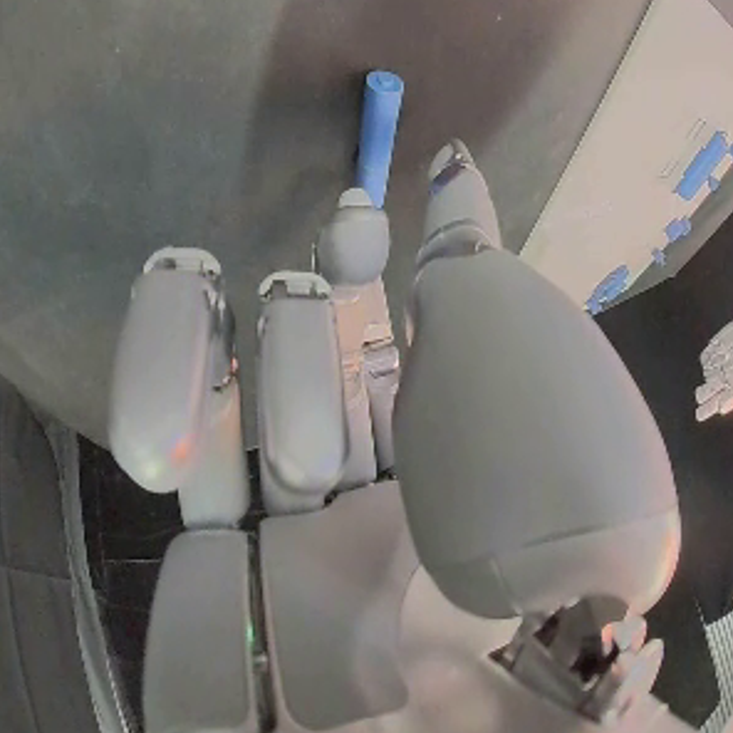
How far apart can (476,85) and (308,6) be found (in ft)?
0.257

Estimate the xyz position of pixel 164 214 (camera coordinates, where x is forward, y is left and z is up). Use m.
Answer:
(0.131, 0.093, 0.049)

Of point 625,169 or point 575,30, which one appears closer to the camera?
point 575,30

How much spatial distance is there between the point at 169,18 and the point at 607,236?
0.365 meters

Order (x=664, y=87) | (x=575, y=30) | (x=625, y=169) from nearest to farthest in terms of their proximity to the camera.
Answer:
1. (x=575, y=30)
2. (x=664, y=87)
3. (x=625, y=169)

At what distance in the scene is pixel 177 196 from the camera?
126mm

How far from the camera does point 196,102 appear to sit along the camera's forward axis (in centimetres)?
9.8

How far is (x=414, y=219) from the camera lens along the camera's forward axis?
17.6 centimetres

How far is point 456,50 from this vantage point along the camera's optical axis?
0.337 ft

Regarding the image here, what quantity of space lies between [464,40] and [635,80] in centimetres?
12.0

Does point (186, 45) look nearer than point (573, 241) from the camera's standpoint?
Yes

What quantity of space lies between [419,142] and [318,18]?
6.7cm

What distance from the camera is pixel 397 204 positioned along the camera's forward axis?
0.164 meters

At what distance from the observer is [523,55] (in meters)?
0.107

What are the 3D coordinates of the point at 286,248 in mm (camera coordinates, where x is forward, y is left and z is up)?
(168, 43, 47)

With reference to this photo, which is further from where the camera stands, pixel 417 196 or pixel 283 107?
pixel 417 196

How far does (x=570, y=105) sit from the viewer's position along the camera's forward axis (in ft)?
0.432

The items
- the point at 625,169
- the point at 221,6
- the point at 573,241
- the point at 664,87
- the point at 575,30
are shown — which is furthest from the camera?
the point at 573,241

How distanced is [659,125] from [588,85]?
9.3cm

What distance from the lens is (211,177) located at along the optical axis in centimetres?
12.4

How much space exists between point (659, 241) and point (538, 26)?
0.420 m

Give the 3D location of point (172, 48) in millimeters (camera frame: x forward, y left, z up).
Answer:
(80, 69, 77)

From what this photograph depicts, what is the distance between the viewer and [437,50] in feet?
0.334
